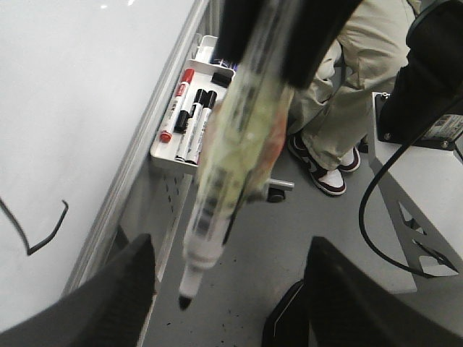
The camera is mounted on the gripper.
**Question:** To center the gripper on the marker at column 168, row 126, go left or right?
1) right
2) left
**Answer:** 2)

**Question:** How far must the end effector move forward until its tips are level with the marker at column 168, row 126?
1) 0.28 metres
2) 0.41 metres
**Answer:** 2)

